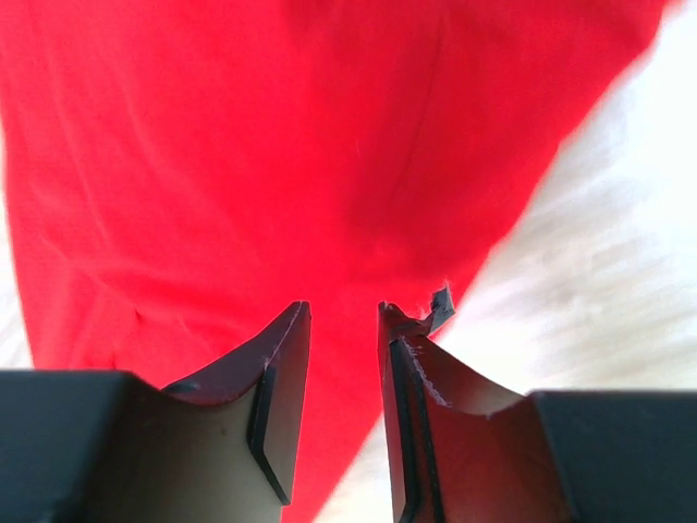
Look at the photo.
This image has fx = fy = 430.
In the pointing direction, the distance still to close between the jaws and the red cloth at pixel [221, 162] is 7.7 centimeters.
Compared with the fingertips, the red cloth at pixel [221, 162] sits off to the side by 5.6 centimeters left.
